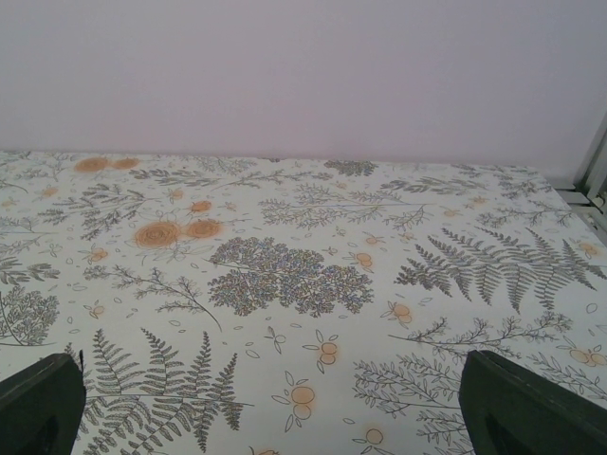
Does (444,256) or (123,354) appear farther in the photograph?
(444,256)

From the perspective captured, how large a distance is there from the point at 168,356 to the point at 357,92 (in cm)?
32.8

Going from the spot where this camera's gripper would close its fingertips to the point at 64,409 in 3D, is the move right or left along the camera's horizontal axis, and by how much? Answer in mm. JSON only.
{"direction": "left", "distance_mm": 46}

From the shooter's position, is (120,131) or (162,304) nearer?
(162,304)

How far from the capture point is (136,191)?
0.41 metres

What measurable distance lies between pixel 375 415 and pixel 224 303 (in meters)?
0.12

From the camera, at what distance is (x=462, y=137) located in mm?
466

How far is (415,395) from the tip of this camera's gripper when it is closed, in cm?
16.4

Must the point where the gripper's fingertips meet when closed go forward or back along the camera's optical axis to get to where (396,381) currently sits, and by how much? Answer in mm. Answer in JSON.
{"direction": "forward", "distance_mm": 144}

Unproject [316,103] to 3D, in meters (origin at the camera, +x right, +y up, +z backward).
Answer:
(0.013, 0.135, -0.448)

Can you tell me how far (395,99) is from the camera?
1.451ft

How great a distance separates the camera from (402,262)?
328 mm

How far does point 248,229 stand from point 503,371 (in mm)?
289

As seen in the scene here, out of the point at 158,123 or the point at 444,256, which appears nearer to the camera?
the point at 444,256

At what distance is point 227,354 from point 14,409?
0.19 metres

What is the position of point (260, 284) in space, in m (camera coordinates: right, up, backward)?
(-0.033, -0.043, -0.302)

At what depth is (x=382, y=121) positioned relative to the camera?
1.501 ft

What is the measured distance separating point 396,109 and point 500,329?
0.26 m

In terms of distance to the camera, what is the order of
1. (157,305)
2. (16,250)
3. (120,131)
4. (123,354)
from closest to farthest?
(123,354) < (157,305) < (16,250) < (120,131)

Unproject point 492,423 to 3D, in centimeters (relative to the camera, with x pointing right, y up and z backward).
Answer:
(3.9, -4.1, -8.8)

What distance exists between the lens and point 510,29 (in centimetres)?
40.2

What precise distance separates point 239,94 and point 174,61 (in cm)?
7.6

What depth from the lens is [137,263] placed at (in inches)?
12.45

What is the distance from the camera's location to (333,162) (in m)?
0.47

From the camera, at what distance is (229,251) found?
1.089ft

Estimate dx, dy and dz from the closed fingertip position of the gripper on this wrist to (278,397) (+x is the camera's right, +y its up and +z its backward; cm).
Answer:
(-0.8, -6.0, -13.1)

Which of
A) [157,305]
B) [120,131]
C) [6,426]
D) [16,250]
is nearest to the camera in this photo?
[6,426]
